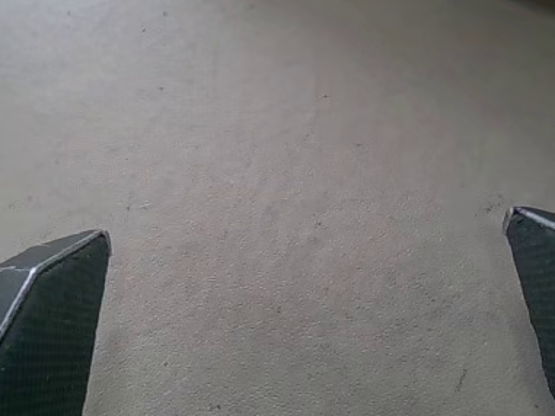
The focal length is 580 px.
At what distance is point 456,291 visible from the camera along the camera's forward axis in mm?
116

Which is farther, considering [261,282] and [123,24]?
[123,24]

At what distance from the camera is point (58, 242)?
0.089 meters

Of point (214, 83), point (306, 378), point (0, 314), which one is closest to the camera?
point (0, 314)

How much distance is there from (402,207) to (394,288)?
0.021 metres

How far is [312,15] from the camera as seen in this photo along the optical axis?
17.4cm

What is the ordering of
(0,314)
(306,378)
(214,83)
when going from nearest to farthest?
(0,314)
(306,378)
(214,83)

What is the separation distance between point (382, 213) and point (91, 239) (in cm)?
6.5

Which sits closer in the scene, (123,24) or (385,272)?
(385,272)

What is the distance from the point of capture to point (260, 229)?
0.130 metres

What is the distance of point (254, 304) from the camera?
11.9 centimetres

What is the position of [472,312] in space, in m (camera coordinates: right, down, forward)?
(0.038, 0.020, 0.113)

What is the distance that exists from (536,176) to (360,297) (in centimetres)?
5.0

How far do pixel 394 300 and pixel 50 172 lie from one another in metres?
0.091

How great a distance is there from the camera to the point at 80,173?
144 mm

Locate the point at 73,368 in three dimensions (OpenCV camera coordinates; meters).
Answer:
(-0.030, 0.023, 0.082)

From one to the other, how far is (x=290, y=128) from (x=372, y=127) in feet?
0.067

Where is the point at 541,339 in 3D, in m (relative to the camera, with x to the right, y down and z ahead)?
(0.041, 0.020, 0.090)

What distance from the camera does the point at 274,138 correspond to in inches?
5.73

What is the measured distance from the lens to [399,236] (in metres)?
0.125

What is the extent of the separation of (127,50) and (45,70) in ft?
0.083

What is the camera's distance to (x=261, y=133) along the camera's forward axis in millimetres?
147

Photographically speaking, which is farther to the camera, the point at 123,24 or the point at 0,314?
the point at 123,24
